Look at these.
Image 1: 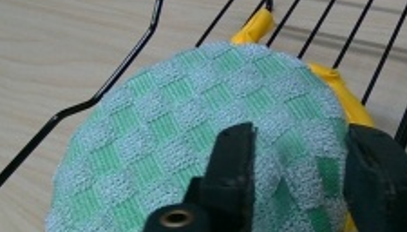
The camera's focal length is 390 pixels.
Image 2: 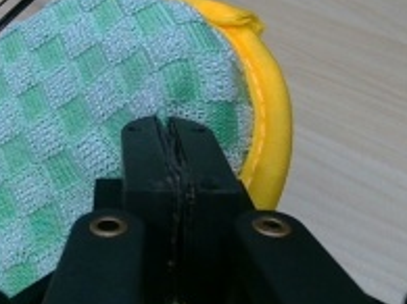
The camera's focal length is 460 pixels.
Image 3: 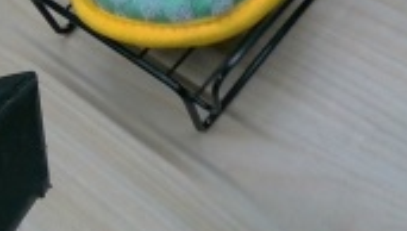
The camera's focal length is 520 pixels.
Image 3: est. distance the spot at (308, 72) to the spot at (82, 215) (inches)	5.1
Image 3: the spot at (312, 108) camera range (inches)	10.0
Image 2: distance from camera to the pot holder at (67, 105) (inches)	5.1
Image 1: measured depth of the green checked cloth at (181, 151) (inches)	4.8
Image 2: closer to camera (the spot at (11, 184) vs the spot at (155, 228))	spot at (155, 228)
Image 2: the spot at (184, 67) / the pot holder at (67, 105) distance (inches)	1.5
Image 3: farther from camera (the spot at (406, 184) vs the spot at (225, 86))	spot at (225, 86)
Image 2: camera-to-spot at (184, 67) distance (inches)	4.7
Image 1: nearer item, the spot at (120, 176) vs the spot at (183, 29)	spot at (120, 176)
